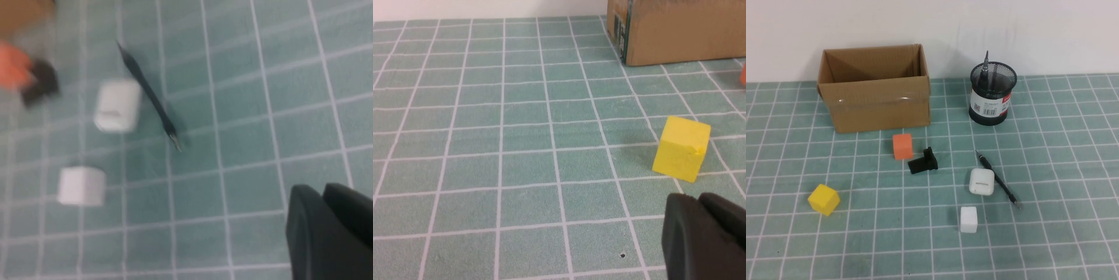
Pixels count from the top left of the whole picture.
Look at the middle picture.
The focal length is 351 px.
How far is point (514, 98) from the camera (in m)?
0.386
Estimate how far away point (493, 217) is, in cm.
26.8
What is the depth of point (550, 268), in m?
0.236
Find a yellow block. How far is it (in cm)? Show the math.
Pixel: (682, 154)
Edges: (674, 177), (690, 120)
Size in the image = sqrt((690 - 674)^2 + (177 - 120)^2) = 59 px
True size ≈ 4.9 cm
Distance from the camera = focal length * true size / size in the image = 351 * 4.9 / 59 = 29.2 cm
